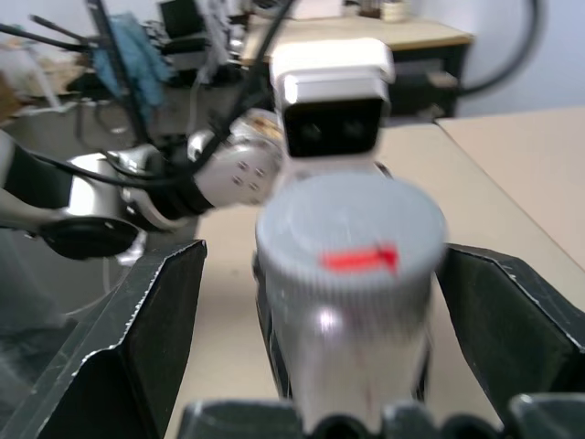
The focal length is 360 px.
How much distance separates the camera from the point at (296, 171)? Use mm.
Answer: 167 mm
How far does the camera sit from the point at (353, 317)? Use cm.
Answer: 8.0 cm
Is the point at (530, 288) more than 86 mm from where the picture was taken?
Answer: No
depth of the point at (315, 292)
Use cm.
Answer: 7.8 cm
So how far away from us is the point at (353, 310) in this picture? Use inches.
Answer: 3.1 in
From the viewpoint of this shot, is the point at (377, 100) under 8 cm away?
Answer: No
